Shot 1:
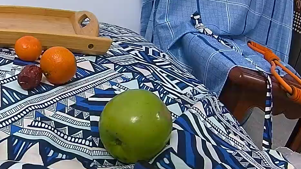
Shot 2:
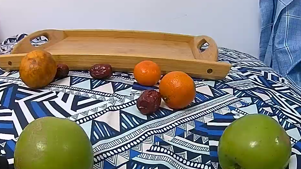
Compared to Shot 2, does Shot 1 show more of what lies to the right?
Yes
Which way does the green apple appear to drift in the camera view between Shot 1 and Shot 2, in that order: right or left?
Right
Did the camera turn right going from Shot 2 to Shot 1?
Yes
